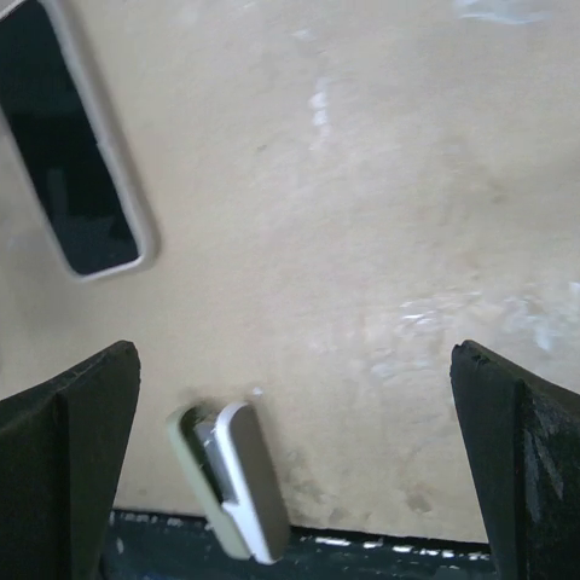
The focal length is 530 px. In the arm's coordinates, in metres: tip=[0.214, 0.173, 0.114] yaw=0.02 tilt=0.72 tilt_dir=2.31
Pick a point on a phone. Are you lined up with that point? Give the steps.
Phone: at (33, 53)
Going straight down, the gripper lands at: (414, 257)
Offset right in the image ≈ -0.211 m
Offset up in the image ≈ 0.088 m
Image right, in the arm's axes = (cos(yaw), sin(yaw)) = (cos(0.02), sin(0.02)) = (1.000, 0.020)
Image up, in the arm's axes = (-sin(yaw), cos(yaw)) = (-0.020, 1.000)
Move = offset right × image right + offset up × image up = -0.211 × (1.000, 0.020) + 0.088 × (-0.020, 1.000) = (-0.213, 0.084) m
Target = tip + move = (0.214, 0.173) + (-0.213, 0.084) = (0.001, 0.257) m
Length of the move = √((-0.213)² + 0.084²) = 0.229 m
Lined up (within 0.02 m)? 0.229 ≥ 0.02, so no
